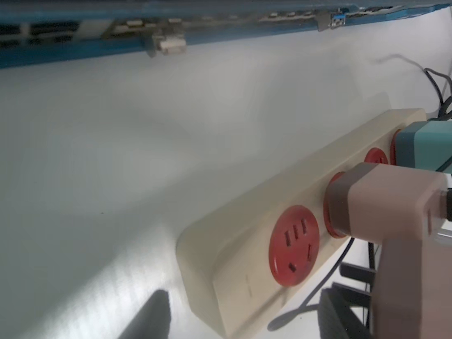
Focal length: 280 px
### Which one, the power strip near column 237, row 296 or the teal adapter near column 428, row 142, is not the rightmost of the two?
A. the power strip B. the teal adapter
A. the power strip

### If this shot were displayed mirrored, like a selfie preview, is the teal adapter near column 428, row 142 on the left or right of the power strip near column 237, row 296?
A. left B. right
A. left

